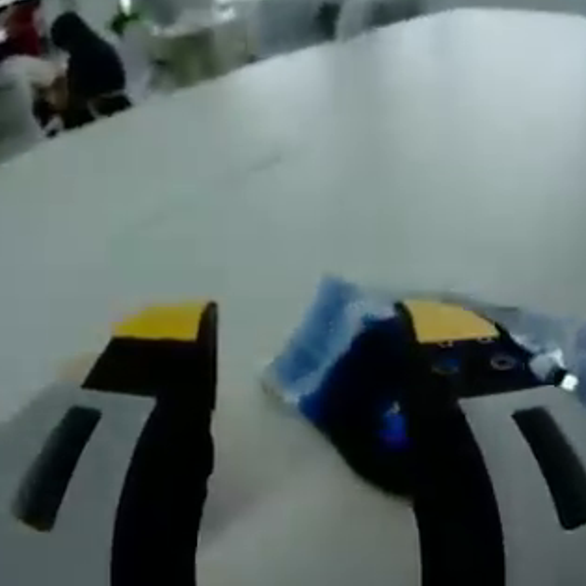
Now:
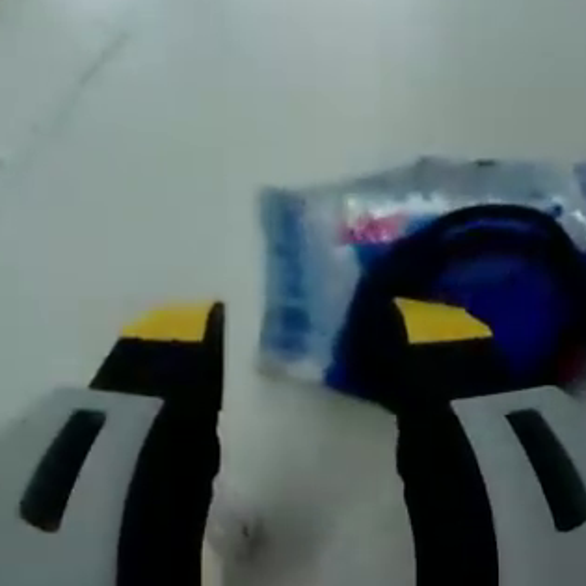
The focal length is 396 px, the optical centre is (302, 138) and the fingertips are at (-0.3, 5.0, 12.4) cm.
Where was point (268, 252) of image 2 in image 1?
[311, 312]
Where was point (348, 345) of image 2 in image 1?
[333, 381]
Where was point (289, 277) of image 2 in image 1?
[318, 333]
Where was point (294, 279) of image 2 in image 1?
[322, 336]
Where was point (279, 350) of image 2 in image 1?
[287, 380]
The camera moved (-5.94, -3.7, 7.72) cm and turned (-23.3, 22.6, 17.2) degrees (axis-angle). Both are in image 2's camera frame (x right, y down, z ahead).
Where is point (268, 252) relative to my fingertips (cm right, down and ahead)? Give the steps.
In image 1: (311, 312)
Lens distortion: too large to triangulate
Depth by eye ≈ 19.1 cm
Right of the camera ≈ -1.7 cm
Down from the camera ≈ 5.7 cm
From the fingertips = (right, down, depth) - fingertips = (-1.7, 5.7, 19.1) - (-0.3, 5.0, 12.4) = (-1.4, 0.7, 6.7) cm
Between the fingers? no
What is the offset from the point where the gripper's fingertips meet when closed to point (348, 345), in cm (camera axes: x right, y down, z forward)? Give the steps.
In image 1: (333, 381)
Lens distortion: too large to triangulate
Depth by eye ≈ 15.3 cm
Right of the camera ≈ 2.0 cm
Down from the camera ≈ 8.9 cm
From the fingertips = (right, down, depth) - fingertips = (2.0, 8.9, 15.3) - (-0.3, 5.0, 12.4) = (2.3, 3.9, 2.9) cm
Between the fingers? no
